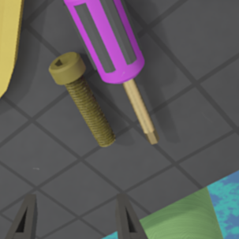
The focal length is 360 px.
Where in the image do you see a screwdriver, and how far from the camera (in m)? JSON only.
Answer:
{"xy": [110, 38], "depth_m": 0.167}

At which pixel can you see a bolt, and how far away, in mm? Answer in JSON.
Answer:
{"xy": [82, 95], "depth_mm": 199}

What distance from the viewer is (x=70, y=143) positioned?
9.41 inches

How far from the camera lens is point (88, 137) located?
0.236 metres

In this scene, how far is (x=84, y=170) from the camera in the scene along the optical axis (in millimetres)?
255

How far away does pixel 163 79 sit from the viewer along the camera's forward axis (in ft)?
0.695

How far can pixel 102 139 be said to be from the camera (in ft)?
0.716

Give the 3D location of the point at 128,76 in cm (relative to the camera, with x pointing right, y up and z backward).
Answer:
(0.4, 2.2, -18.1)

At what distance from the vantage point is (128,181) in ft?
0.864

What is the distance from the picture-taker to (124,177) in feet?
0.856

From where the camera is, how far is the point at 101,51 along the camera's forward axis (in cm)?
17.0
